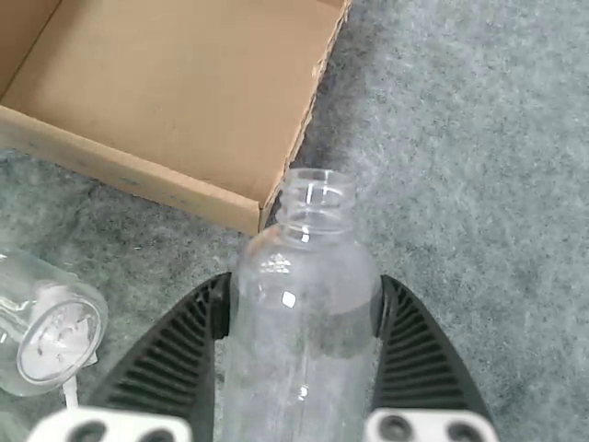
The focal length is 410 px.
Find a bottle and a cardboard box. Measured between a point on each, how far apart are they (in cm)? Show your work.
Bottle: pixel (306, 281), depth ≈ 11.4 cm
Cardboard box: pixel (177, 101), depth ≈ 22.4 cm
Gap in the image plane ≈ 10.6 cm
Depth gap = 22.4 − 11.4 = 11.0 cm
Straight-line distance = √(gap in the image plane² + depth gap²) = √(10.6² + 11.0²) = 15.3 cm
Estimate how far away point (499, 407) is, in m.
0.198
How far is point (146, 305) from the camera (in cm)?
19.5
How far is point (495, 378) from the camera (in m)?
0.201
